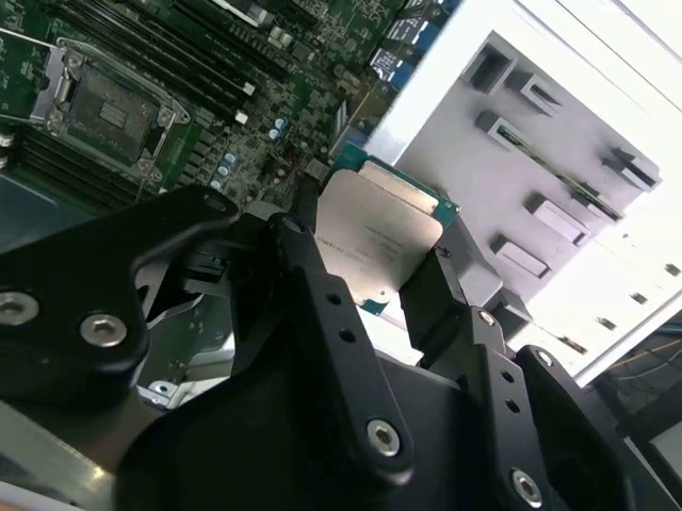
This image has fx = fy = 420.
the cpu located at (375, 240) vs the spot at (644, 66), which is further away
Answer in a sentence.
When the cpu located at (375, 240) and the spot at (644, 66) are compared by camera distance, the farther is the spot at (644, 66).
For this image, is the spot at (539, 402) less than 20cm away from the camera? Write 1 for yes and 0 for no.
1
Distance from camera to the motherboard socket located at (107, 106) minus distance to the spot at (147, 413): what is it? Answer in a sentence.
From the camera, the motherboard socket located at (107, 106) is more distant than the spot at (147, 413) by 25.7cm.
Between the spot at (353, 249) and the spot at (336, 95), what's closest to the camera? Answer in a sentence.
In this photo, of the spot at (353, 249) and the spot at (336, 95), the one closer to the camera is the spot at (353, 249).
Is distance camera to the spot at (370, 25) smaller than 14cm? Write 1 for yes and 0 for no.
0
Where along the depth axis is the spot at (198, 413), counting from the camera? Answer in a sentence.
The depth at the spot at (198, 413) is 6.2cm.
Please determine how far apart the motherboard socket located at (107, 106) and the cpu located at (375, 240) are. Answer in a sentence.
Between the motherboard socket located at (107, 106) and the cpu located at (375, 240), the distance is 28.2cm.
